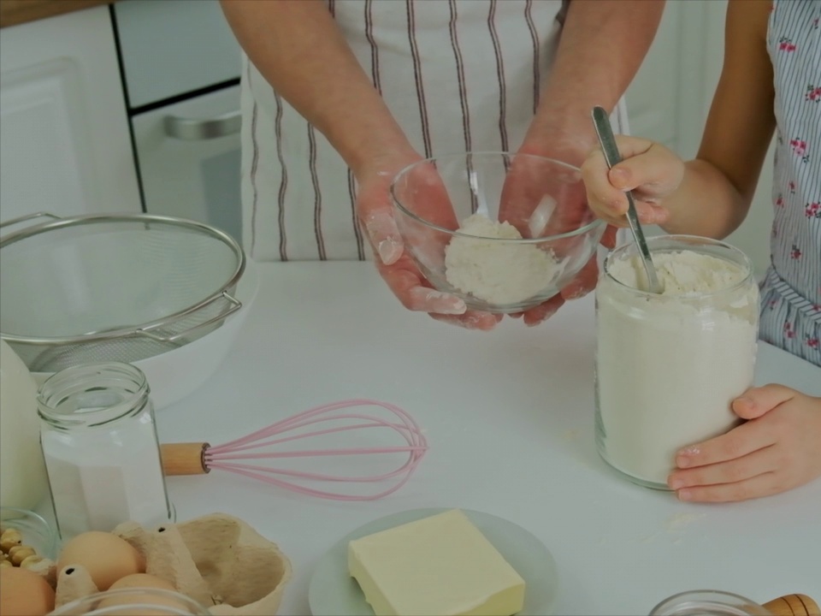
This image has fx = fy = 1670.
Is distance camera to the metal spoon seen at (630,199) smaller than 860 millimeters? no
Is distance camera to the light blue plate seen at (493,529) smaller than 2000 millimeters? yes
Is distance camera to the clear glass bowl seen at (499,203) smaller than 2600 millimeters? yes
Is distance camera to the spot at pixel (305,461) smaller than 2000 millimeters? yes
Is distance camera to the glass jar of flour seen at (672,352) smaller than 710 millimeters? no
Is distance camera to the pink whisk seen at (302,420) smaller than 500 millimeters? no
